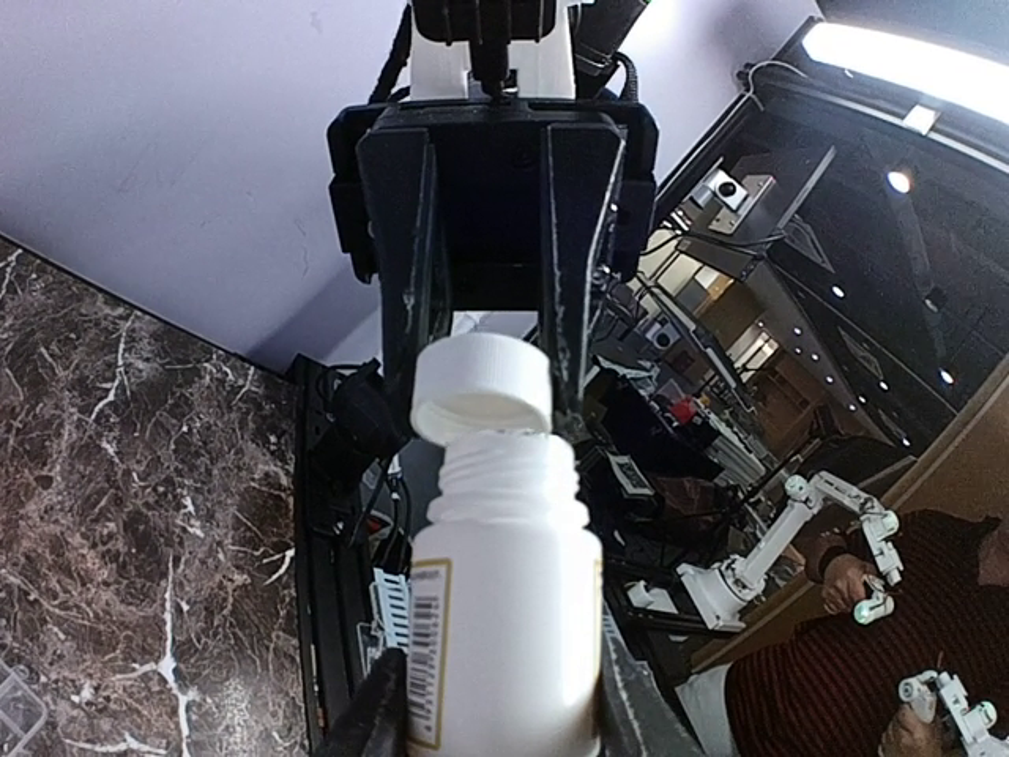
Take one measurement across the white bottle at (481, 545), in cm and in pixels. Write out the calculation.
True size: about 3.1 cm
Edges: (415, 545), (599, 547)
Size in pixels = sqrt((599 - 415)^2 + (547 - 545)^2) = 184 px
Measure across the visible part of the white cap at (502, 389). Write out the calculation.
True size: about 2.6 cm
Edges: (415, 389), (551, 389)
Size in pixels = 551 - 415 = 136 px
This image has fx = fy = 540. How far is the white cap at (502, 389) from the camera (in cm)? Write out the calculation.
Distance = focal length * true size / size in pixels = 540 * 2.6 / 136 = 10.3 cm
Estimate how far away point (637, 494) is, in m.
3.210
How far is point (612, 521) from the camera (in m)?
3.201
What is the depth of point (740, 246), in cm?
62.7
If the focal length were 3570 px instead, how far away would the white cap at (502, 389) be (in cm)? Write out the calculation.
Distance = focal length * true size / size in pixels = 3570 * 2.6 / 136 = 68.2 cm
